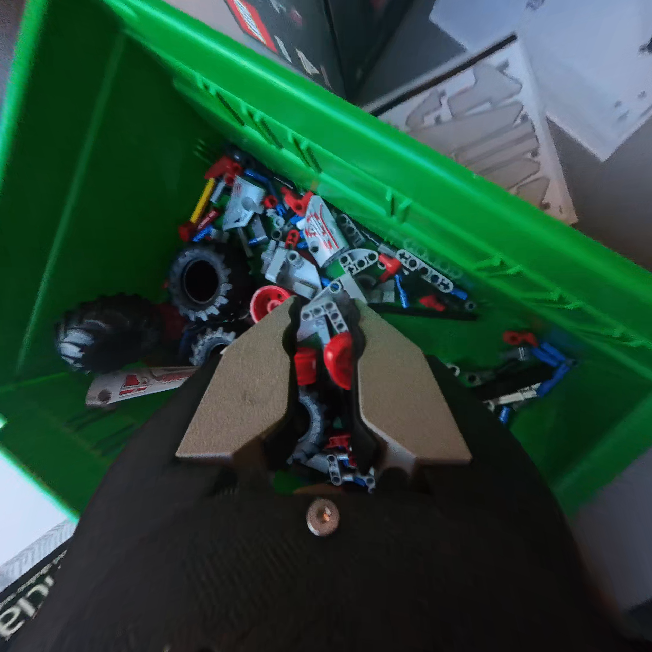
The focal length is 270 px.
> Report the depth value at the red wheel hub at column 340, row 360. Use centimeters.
The camera is 13.8 centimeters from the red wheel hub at column 340, row 360.
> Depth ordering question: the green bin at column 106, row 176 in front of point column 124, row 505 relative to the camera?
no
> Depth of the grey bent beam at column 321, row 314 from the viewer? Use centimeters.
16.7 centimeters from the camera.
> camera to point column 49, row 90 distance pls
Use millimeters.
Estimated at 107 millimeters.
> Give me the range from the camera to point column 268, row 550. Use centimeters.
Depth: 4.6 centimeters.
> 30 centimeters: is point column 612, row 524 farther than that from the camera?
no
